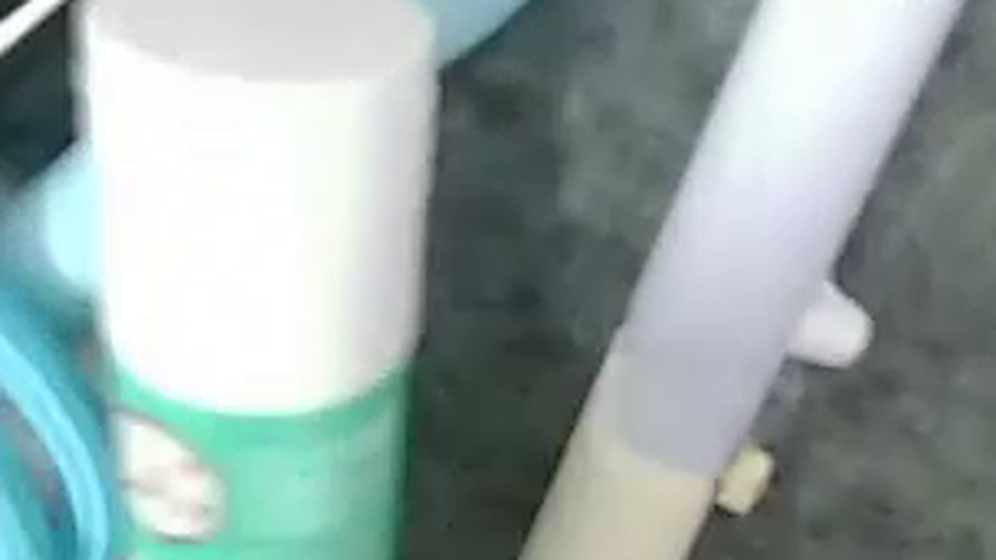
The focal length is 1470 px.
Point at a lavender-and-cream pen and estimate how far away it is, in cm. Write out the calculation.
Position in the image: (771, 221)
Edges: (637, 287), (821, 365)
Size in the image = √((821 - 637)² + (365 - 287)²) = 200 px
Physical size ≈ 1.5 cm
Depth = focal length × physical size / size in the image = 1470 × 1.5 / 200 = 11.0 cm
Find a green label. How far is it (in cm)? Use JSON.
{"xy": [289, 538], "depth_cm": 9.9}
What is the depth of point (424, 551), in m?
0.129
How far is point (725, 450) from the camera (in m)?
0.115
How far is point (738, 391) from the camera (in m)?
0.111
